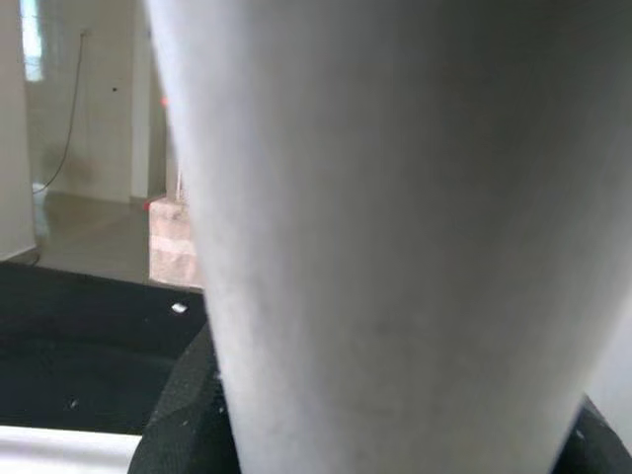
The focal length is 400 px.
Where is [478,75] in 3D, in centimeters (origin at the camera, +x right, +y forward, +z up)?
(1.7, 4.1, 1.6)

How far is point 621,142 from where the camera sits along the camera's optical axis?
0.044 m

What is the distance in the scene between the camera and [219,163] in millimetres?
48

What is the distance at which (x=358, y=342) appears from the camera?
5.2 centimetres

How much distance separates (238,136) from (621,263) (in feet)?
0.165

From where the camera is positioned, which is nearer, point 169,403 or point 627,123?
point 627,123

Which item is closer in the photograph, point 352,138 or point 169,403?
point 352,138

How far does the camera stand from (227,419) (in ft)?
0.214

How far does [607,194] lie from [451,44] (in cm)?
2.5

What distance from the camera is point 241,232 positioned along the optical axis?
5.0 cm

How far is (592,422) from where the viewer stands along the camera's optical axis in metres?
0.065

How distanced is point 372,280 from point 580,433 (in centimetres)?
4.7

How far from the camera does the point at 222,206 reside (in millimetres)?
50

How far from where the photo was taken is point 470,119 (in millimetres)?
42

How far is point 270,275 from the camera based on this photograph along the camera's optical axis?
0.167ft

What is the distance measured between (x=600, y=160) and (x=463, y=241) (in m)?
0.017

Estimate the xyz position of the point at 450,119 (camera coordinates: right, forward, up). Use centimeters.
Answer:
(1.4, 4.2, 1.2)

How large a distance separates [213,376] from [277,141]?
43mm

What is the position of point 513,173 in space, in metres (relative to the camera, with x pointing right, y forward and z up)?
(0.022, 0.044, 0.006)
